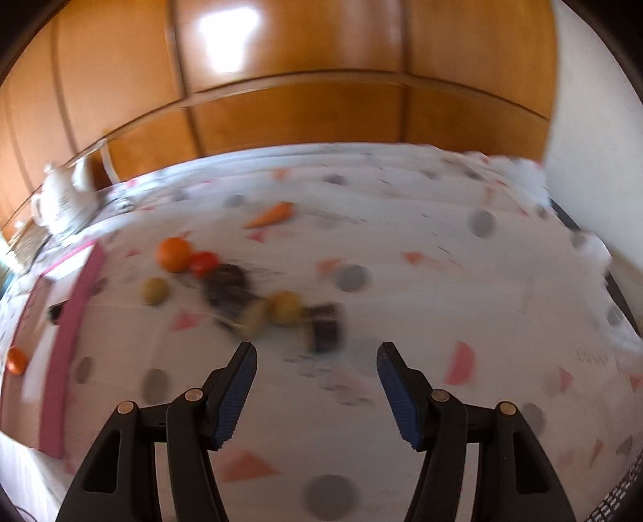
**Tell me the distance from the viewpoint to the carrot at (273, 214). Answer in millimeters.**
271 millimeters

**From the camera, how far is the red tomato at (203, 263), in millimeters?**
214 millimeters

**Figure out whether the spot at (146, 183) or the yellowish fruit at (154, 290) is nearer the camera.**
the yellowish fruit at (154, 290)

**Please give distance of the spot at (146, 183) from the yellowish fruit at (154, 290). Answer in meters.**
0.360 meters

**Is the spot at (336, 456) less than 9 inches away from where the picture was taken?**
yes

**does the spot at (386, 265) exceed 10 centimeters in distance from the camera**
yes

